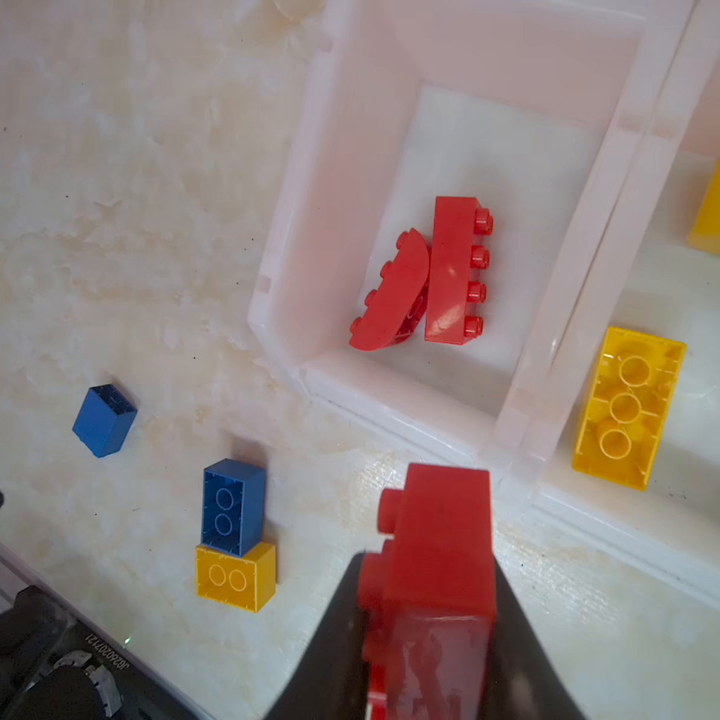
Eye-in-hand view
### how far away is the yellow brick near <236, 581> from the camera in this shot
a) 17cm
b) 26cm
b

### For this image, determine the depth of the blue brick near <108, 413>.
a) 61cm
b) 29cm
b

### narrower than 6cm, the blue brick near <108, 413>?
a) Yes
b) No
a

